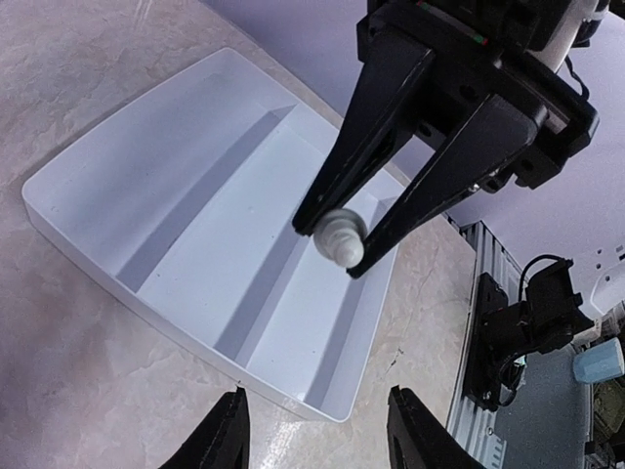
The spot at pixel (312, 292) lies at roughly 29.3 cm from the camera.
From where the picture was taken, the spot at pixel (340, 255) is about 11.0 cm away.
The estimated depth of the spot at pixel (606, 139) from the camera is 36.6 cm.
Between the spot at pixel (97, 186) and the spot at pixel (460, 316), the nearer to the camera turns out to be the spot at pixel (97, 186).
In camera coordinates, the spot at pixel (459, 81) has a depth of 10.3 cm.
